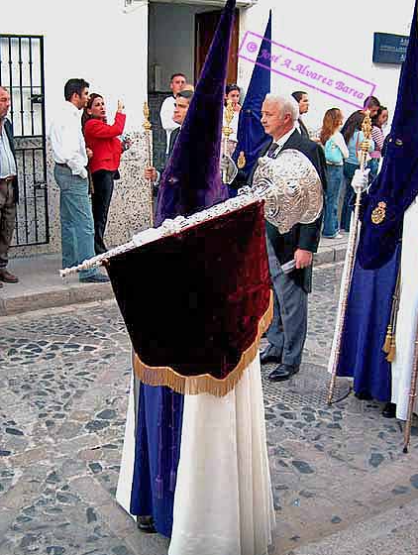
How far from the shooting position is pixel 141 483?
3.63 meters

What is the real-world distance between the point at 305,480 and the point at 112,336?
2.90m

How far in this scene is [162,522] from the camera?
3581 millimetres

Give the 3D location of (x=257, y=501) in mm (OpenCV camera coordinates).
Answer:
(207, 969, 3444)

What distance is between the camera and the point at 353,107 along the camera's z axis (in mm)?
11992

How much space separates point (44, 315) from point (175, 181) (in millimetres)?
4593

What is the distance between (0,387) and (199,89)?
3291 mm

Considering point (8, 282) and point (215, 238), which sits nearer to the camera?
point (215, 238)

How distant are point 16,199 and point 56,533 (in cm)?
482

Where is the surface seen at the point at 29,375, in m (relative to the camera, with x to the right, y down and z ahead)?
(-1.32, 0.72, 5.87)

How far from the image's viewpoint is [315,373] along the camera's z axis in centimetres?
601

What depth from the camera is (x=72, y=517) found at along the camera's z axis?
395cm

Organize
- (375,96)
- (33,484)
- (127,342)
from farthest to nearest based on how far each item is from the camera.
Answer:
(375,96) > (127,342) > (33,484)

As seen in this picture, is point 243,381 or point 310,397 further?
point 310,397

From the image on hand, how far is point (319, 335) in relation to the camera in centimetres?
696

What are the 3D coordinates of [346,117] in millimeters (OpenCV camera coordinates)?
(2049, -2389, 11936)

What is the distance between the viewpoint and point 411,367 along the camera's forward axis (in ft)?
16.4

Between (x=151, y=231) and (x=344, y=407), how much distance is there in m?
2.82

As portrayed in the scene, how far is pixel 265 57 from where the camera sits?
8.71m

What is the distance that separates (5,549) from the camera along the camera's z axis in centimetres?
367

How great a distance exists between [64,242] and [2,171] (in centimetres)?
98

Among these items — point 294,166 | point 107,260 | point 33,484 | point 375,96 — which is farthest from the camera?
point 375,96
